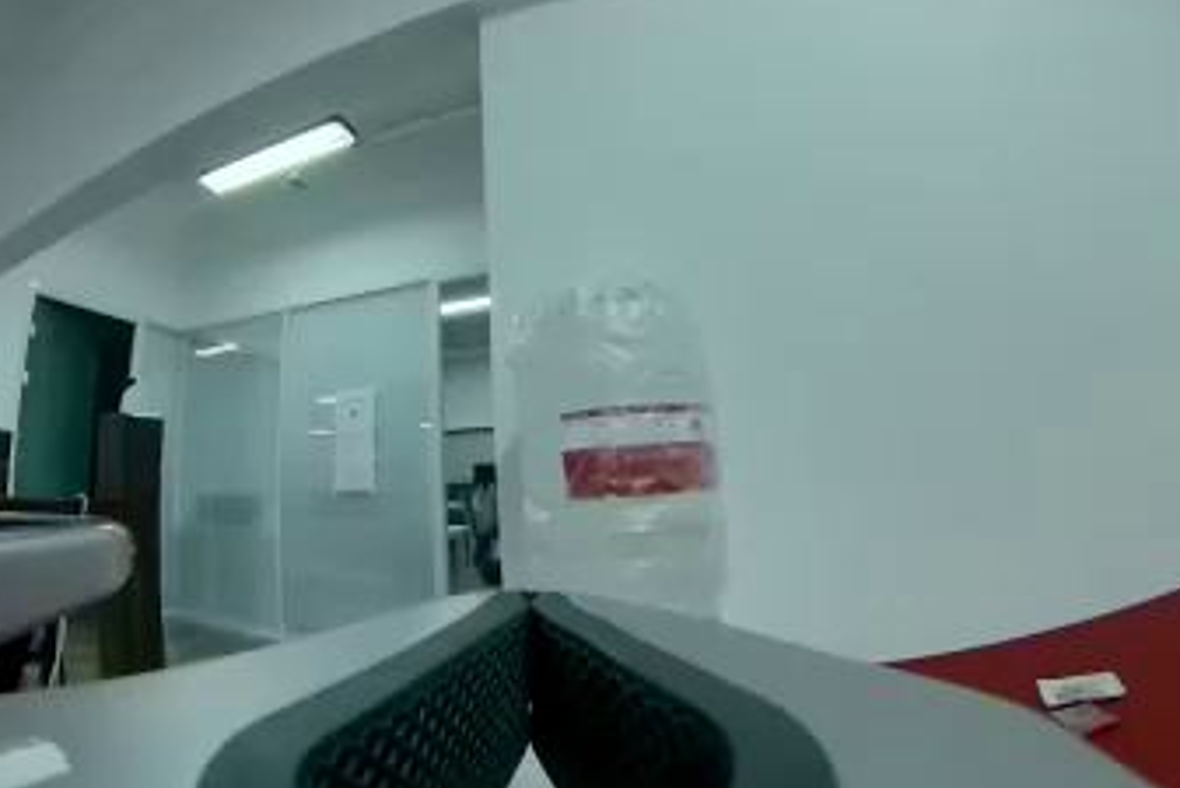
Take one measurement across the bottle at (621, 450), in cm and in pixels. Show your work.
Physical size ≈ 23.4 cm
Edges: (516, 450), (716, 450)
Apparent size = 716 − 516 = 200 px
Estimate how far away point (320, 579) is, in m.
2.97
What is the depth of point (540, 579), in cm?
58.0
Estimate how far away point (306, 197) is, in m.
3.61
